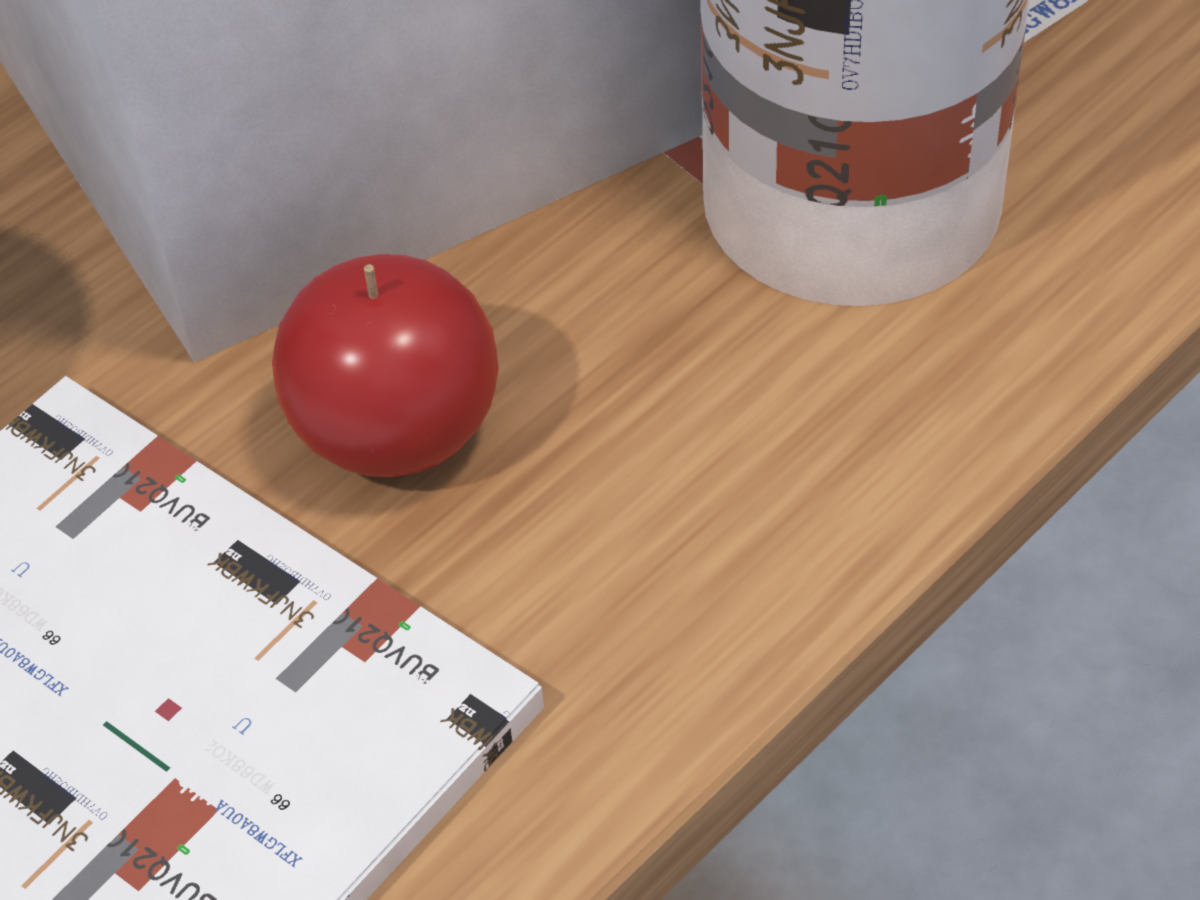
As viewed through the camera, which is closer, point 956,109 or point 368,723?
point 368,723

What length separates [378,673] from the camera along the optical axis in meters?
0.585

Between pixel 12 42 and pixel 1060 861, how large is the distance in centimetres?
83.8

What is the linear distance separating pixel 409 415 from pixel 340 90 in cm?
9.2

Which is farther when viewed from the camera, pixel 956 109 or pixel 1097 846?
pixel 1097 846

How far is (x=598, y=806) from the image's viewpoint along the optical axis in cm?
57.1

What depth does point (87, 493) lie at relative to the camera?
2.050 ft

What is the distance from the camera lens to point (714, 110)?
2.125 feet

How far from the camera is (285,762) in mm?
570

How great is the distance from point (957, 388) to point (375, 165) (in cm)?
17.2

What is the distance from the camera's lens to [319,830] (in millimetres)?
558

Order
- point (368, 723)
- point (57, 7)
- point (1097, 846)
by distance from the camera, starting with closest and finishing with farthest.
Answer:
point (368, 723)
point (57, 7)
point (1097, 846)

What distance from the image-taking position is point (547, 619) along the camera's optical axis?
606 millimetres

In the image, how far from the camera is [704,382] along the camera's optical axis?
0.654 m

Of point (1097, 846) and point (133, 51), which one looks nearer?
point (133, 51)

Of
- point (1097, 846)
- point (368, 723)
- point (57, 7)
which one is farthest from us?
point (1097, 846)

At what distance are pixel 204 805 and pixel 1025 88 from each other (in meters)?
0.338

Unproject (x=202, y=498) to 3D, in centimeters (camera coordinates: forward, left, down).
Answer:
(62.2, 10.5, 1.3)

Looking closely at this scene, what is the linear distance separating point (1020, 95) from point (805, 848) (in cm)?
70.6

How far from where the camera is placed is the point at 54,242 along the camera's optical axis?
0.698 m

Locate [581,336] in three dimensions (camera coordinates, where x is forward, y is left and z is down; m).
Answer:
(0.666, 0.005, -0.032)

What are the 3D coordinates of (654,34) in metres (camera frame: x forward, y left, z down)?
(0.673, -0.016, -0.119)

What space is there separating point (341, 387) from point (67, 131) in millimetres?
149
